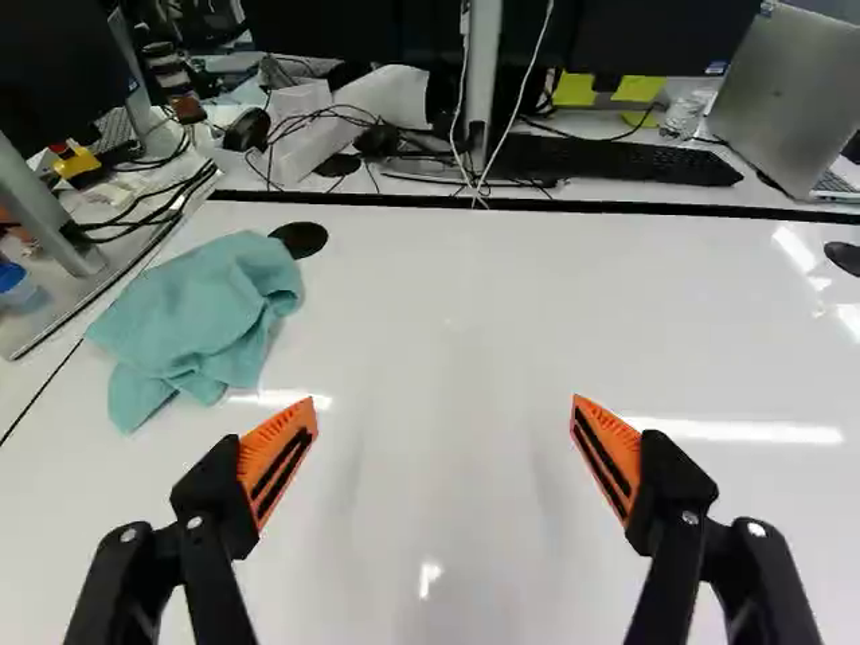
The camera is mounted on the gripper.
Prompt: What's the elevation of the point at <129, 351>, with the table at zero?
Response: about 0.032 m

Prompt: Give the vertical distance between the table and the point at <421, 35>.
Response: about 0.178 m

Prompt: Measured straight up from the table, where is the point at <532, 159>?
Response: about 0.026 m

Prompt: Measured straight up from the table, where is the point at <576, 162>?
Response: about 0.025 m

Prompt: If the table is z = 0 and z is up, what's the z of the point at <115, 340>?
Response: about 0.024 m

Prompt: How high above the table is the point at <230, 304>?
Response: about 0.040 m

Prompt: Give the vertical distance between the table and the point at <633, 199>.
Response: about 0.000 m

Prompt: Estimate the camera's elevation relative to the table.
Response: about 0.289 m

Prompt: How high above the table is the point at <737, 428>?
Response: about 0.000 m

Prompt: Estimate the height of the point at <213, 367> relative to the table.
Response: about 0.022 m

